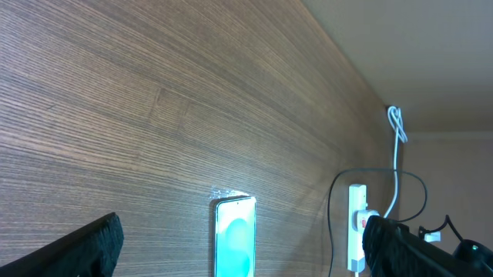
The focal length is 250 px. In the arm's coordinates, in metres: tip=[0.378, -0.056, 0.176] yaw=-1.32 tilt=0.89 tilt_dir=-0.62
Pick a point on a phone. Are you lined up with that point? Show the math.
Phone: at (235, 211)
Spot straight below the gripper: (104, 182)
Gap right in the picture: about 0.159 m
Gap up in the picture: about -0.048 m
Picture right, in the arm's axes = (cos(yaw), sin(yaw)) = (cos(-1.32), sin(-1.32)) = (0.248, -0.969)
Picture up, in the arm's axes = (-sin(yaw), cos(yaw)) = (0.969, 0.248)
Move = gap right * picture right + gap up * picture up = 0.159 * (0.248, -0.969) + (-0.048) * (0.969, 0.248) = (-0.007, -0.166) m
New position = tip + move = (0.378, -0.056) + (-0.007, -0.166) = (0.371, -0.222) m
Length of the move = sqrt((-0.007)^2 + (-0.166)^2) = 0.166 m
Lined up (within 0.02 m)? 0.166 >= 0.02, so no
